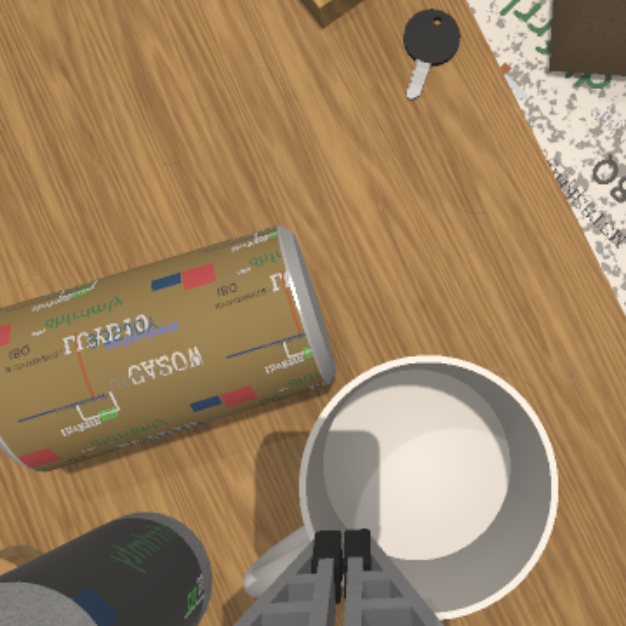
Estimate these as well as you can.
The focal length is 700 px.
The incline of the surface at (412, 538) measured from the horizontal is 0°.
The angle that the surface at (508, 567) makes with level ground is 90°.
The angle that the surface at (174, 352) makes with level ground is 13°.
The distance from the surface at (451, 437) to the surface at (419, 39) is 7.1 inches.
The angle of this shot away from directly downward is 8°.
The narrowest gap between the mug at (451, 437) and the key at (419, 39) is 4.8 inches.
